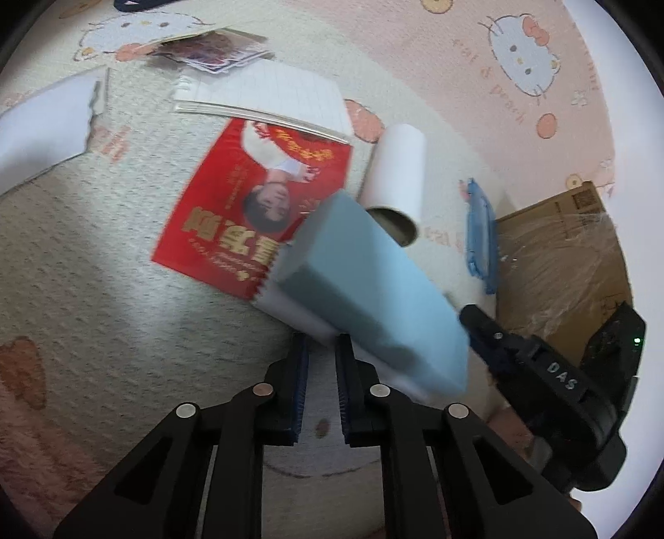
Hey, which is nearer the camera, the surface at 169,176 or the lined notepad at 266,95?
The surface at 169,176
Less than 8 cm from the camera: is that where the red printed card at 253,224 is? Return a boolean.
False
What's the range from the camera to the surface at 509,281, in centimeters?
28 cm
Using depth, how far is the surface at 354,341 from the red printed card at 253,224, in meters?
0.08 m
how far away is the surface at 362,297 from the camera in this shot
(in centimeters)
11 cm
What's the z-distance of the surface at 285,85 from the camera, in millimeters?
159 mm
